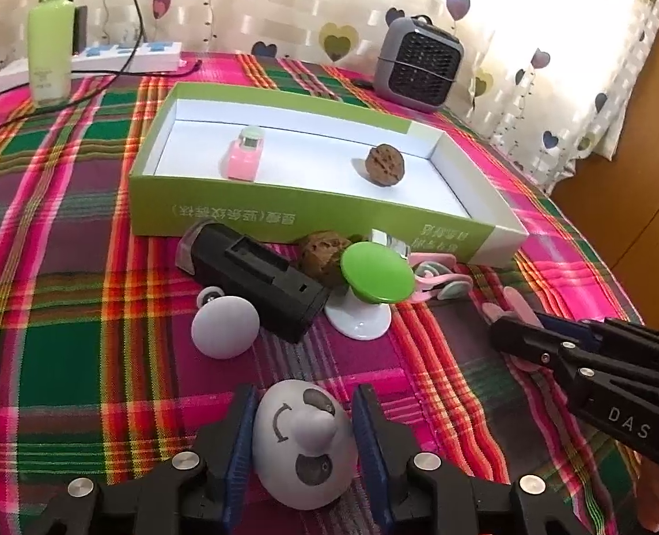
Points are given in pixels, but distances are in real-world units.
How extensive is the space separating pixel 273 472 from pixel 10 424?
0.101m

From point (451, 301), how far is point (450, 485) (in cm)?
14.1

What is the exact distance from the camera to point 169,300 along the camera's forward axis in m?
0.141

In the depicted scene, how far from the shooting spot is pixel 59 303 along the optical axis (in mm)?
120

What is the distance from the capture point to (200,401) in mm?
115

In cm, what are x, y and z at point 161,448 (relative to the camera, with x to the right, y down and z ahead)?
(-5.7, 6.0, 9.9)

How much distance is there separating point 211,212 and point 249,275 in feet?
0.138

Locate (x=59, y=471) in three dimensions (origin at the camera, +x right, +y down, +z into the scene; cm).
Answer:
(-9.0, 6.6, 7.8)

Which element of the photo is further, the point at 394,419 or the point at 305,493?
the point at 394,419

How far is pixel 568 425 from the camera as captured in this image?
157 mm

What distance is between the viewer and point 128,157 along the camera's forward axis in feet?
0.671

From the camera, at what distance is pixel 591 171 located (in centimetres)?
82.8

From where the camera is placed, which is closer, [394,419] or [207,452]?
[207,452]

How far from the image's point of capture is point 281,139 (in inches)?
10.59

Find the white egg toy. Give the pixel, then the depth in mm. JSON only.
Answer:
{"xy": [304, 445], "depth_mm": 93}

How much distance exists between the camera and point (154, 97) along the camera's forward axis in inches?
11.06

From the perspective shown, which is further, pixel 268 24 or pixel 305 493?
pixel 268 24

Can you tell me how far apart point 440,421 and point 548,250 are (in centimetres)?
24.0
